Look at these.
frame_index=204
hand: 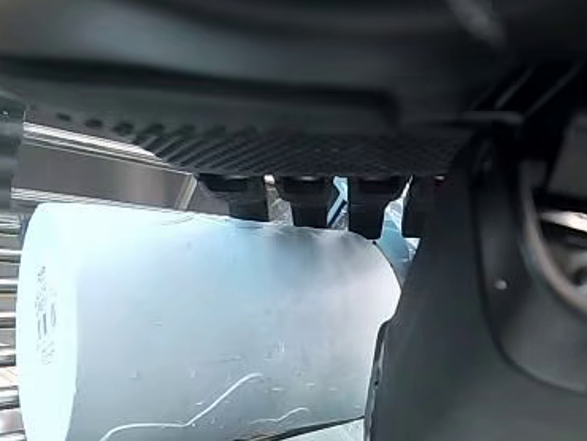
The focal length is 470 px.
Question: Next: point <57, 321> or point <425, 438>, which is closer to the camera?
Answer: point <425, 438>

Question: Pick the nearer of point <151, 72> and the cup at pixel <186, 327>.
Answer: point <151, 72>

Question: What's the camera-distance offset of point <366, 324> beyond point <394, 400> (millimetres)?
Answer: 40 mm

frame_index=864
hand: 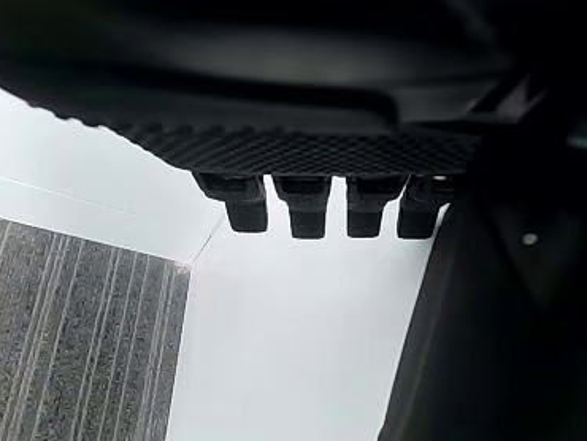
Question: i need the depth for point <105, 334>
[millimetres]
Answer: 598 mm

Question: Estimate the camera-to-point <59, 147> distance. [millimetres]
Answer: 511 mm

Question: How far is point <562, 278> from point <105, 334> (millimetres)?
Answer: 625 mm

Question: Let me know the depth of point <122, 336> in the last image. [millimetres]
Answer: 605 mm

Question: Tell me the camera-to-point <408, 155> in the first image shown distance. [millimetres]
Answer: 71 mm

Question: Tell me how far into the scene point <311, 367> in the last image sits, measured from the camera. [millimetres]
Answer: 289 mm

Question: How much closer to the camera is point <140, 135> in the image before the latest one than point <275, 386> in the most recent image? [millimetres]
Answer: 257 mm

